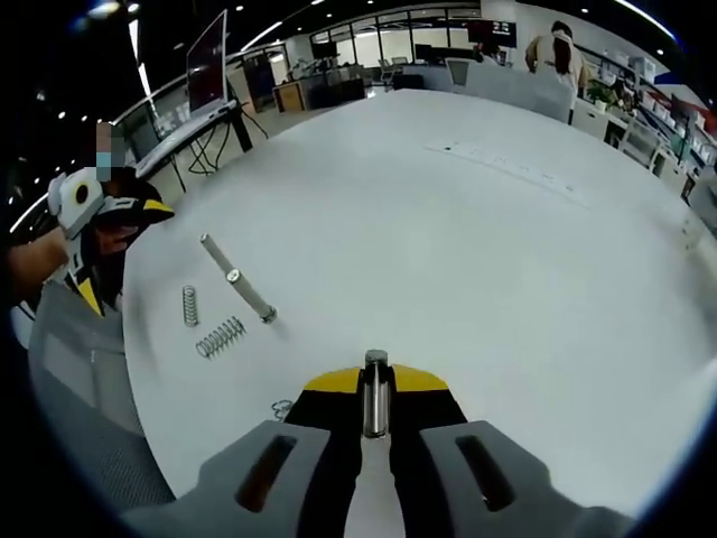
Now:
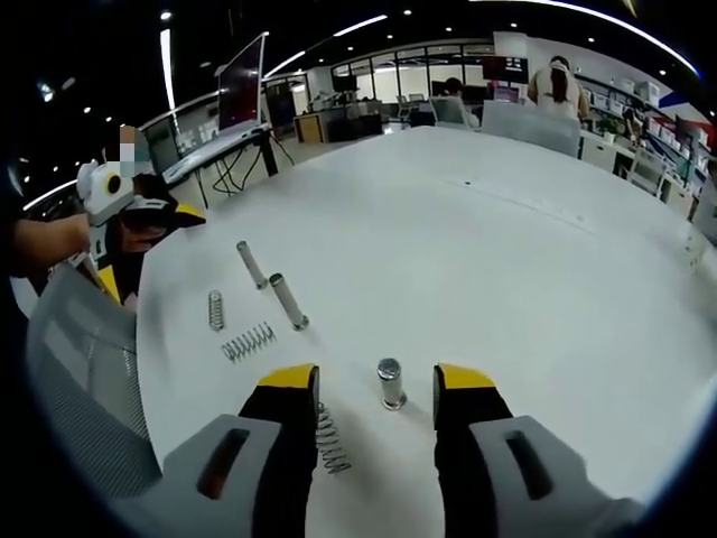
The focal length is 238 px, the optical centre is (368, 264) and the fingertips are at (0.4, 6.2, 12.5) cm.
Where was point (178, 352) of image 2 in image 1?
[162, 350]
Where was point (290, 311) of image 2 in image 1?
[255, 304]
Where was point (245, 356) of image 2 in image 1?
[219, 353]
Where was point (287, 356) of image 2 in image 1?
[259, 350]
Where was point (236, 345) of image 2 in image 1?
[210, 342]
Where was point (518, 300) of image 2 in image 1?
[503, 282]
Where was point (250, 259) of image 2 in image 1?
[216, 251]
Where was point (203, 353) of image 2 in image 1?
[182, 351]
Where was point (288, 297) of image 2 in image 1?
[250, 292]
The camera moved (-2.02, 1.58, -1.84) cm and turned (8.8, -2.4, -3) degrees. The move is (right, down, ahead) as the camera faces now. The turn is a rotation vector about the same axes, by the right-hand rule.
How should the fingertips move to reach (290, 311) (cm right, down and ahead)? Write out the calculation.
Match in image 1: (255, 304)
Lens distortion: too large to triangulate
Estimated depth ≈ 18.6 cm
Right of the camera ≈ -6.4 cm
Down from the camera ≈ 3.9 cm
From the fingertips = (right, down, depth) − fingertips = (-6.4, 3.9, 18.6) − (0.4, 6.2, 12.5) = (-6.8, -2.3, 6.1) cm
Between the fingers? no
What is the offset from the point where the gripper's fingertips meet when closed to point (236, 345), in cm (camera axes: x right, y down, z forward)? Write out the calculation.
Match in image 1: (210, 342)
Lens distortion: too large to triangulate
Estimated depth ≈ 19.0 cm
Right of the camera ≈ -12.4 cm
Down from the camera ≈ 7.7 cm
From the fingertips = (right, down, depth) − fingertips = (-12.4, 7.7, 19.0) − (0.4, 6.2, 12.5) = (-12.8, 1.5, 6.5) cm
Between the fingers? no
